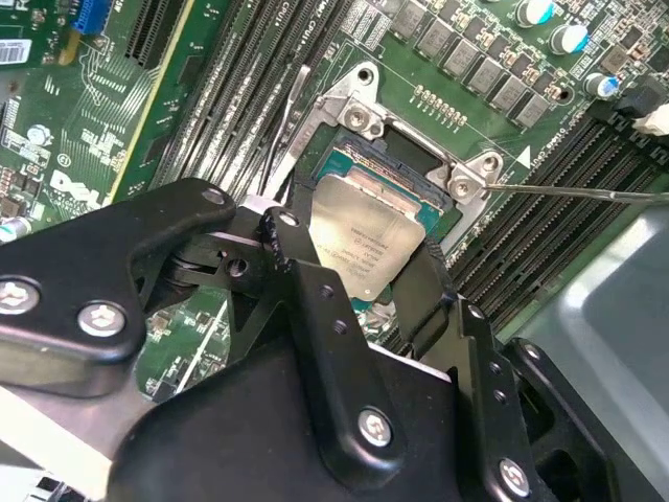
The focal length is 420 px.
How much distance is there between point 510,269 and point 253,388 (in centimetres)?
13.9

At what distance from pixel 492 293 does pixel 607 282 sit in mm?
45

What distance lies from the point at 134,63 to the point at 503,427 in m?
0.159

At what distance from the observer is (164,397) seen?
21.7cm

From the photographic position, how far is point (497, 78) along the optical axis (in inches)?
5.57

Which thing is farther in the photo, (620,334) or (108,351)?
(620,334)

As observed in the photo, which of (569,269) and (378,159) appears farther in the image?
(569,269)

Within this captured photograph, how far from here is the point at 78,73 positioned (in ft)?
0.488

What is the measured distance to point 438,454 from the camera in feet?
0.238

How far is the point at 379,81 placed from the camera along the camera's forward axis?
146mm

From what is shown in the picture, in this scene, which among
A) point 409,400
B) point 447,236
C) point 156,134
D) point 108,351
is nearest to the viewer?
point 108,351

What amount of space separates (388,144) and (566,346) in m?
0.109

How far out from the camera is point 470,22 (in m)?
0.136

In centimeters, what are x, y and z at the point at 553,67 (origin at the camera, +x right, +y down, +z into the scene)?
(7.6, -6.2, 14.1)

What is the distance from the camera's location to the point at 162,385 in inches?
8.51

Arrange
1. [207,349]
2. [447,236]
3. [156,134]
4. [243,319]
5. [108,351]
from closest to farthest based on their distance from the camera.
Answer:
[108,351], [243,319], [156,134], [447,236], [207,349]

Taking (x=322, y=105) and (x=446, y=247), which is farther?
(x=446, y=247)

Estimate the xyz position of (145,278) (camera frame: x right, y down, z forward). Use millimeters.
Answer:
(-38, 6, 84)

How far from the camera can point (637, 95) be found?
0.130m

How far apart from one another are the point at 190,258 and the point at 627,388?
0.477 ft

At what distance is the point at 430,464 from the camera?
0.070m

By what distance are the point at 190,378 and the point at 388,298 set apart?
4.37 inches

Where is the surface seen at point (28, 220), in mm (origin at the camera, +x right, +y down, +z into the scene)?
(-131, -12, 176)
